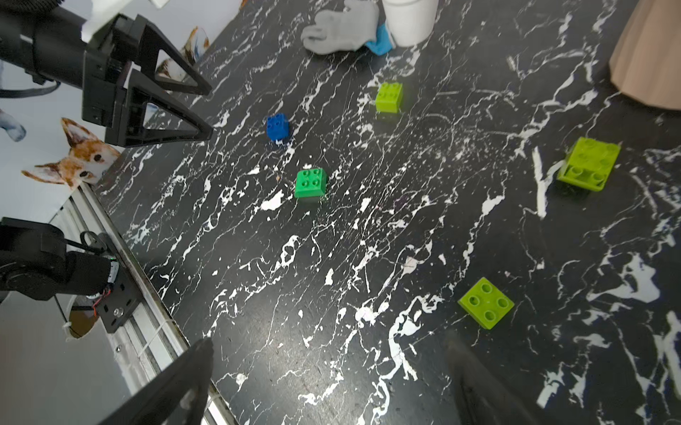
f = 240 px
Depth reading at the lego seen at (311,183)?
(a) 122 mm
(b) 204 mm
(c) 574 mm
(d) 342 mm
(d)
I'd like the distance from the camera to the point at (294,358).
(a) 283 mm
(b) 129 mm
(a)
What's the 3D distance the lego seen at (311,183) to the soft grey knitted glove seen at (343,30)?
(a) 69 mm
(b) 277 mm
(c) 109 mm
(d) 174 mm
(b)
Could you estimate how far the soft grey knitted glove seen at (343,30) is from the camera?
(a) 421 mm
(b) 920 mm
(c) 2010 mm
(a)
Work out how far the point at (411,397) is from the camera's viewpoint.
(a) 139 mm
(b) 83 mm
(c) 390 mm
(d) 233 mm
(d)
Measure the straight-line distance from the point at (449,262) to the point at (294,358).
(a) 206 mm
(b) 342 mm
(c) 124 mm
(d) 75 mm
(a)
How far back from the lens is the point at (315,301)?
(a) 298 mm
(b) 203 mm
(a)
